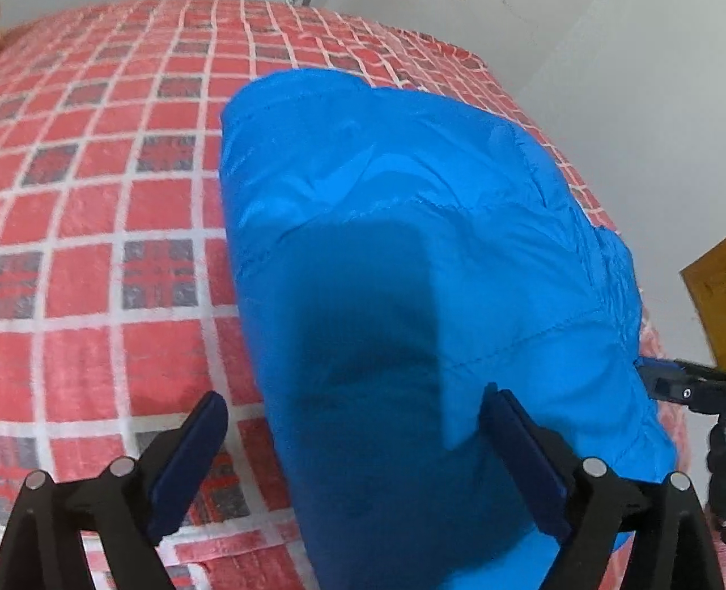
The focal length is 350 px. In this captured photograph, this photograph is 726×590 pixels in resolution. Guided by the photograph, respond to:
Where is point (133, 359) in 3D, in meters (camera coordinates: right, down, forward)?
(-0.105, 0.029, 0.133)

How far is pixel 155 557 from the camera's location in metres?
0.039

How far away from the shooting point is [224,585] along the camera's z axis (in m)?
0.099

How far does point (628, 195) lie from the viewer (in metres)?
0.900

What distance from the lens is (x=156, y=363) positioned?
13.7 cm

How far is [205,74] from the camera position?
26.3cm

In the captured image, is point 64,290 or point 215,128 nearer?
point 64,290

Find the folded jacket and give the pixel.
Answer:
[412, 284]

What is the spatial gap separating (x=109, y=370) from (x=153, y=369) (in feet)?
0.075

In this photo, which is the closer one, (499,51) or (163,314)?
(163,314)

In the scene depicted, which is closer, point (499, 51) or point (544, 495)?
point (544, 495)

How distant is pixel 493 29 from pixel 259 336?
134.9 centimetres

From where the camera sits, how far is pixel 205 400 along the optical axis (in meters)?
0.097

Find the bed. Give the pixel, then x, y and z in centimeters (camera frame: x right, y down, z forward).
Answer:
(71,271), at (-15.3, -1.4, 13.6)

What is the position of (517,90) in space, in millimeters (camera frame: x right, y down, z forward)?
(654, -868, 1187)

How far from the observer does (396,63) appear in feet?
1.415

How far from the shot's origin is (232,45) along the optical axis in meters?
0.310

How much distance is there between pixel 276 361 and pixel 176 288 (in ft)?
0.256

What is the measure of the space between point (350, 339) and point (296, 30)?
48.9 centimetres
